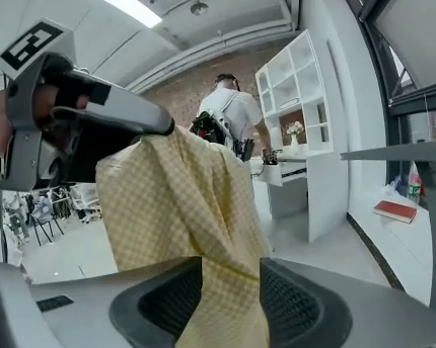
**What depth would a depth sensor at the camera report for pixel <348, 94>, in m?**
Approx. 0.97 m

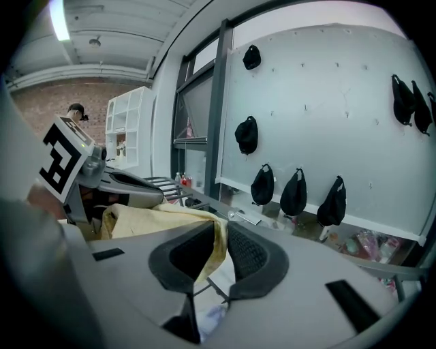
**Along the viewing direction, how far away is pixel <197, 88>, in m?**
Approx. 1.10 m

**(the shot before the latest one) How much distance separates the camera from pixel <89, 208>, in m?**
Approx. 3.02 m

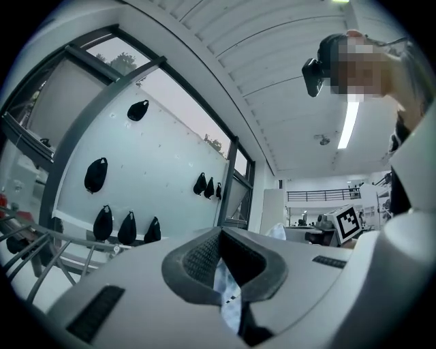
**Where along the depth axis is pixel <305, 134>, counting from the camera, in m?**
Approx. 1.70 m

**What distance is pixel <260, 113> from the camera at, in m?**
Approx. 1.63 m

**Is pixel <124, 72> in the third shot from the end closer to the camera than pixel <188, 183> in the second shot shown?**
No

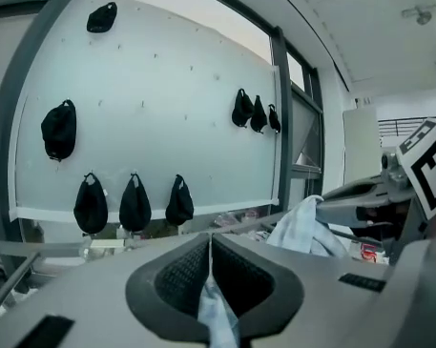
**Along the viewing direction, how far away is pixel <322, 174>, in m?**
Approx. 1.64 m

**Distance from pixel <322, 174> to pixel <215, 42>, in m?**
Approx. 1.84 m

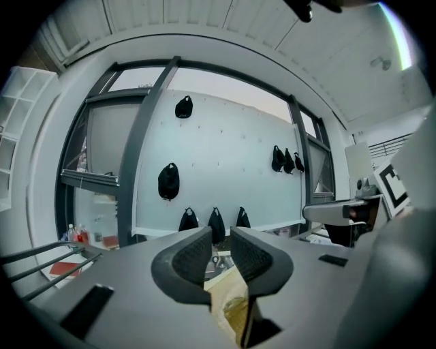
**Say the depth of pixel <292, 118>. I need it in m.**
Approx. 1.17 m

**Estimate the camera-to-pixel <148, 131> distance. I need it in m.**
Approx. 0.67 m

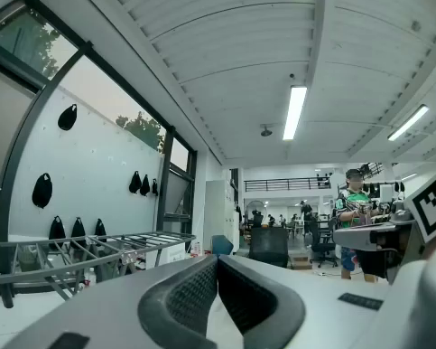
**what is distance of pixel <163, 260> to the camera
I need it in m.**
Approx. 1.03 m

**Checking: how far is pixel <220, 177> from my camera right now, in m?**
Approx. 3.93 m

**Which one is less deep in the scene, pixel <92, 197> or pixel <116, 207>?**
Pixel <92, 197>

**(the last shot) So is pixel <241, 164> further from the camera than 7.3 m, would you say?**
No

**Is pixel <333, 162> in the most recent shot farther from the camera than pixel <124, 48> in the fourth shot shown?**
Yes

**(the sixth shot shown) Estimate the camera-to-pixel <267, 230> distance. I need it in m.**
Approx. 1.63 m

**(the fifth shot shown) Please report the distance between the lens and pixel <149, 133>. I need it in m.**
Approx. 0.68 m

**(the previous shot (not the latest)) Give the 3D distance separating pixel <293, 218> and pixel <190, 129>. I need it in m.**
Approx. 1.34 m

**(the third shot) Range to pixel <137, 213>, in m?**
Approx. 0.67 m

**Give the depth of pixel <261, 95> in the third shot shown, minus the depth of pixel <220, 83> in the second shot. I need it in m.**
0.61 m

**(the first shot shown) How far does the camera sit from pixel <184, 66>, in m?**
Approx. 2.37 m

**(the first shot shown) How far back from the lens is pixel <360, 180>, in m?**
Approx. 0.97 m

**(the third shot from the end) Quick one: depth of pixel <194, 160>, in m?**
Approx. 0.75 m

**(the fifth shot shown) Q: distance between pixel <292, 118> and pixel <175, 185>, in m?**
Approx. 1.68 m

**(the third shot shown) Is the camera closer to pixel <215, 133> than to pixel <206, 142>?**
No

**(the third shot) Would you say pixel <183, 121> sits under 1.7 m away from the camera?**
Yes

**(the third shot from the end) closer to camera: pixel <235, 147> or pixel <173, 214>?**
Pixel <173, 214>

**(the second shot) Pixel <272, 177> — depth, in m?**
Approx. 0.56 m

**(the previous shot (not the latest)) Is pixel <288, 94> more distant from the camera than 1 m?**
Yes

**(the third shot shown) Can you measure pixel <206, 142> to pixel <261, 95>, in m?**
Approx. 1.17 m

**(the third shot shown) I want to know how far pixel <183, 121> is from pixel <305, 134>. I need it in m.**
Approx. 2.32 m

